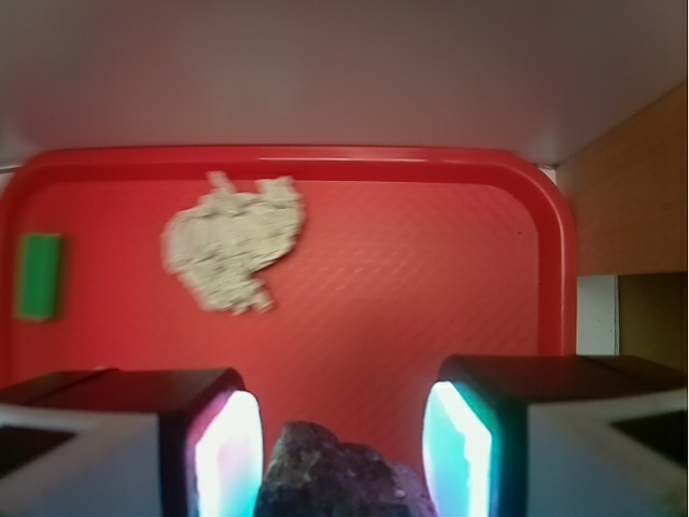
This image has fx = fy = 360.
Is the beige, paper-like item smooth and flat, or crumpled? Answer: Crumpled
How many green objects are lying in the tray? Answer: There is one green object in the tray.
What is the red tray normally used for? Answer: It is used for holding or carrying items.
Find the depth of the red tray seen at (431, 269). In millimetres, please. Answer: Roughly 238 mm
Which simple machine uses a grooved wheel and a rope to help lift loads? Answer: A pulley uses a grooved wheel and a rope to help lift loads.
